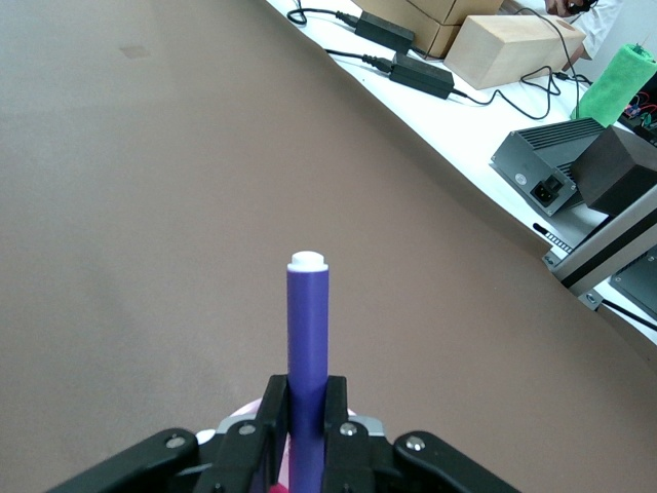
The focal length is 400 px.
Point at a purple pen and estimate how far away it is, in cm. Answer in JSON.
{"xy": [307, 339], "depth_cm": 14.5}
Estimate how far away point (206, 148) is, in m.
0.408
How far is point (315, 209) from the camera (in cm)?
39.9
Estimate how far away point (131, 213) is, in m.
0.331
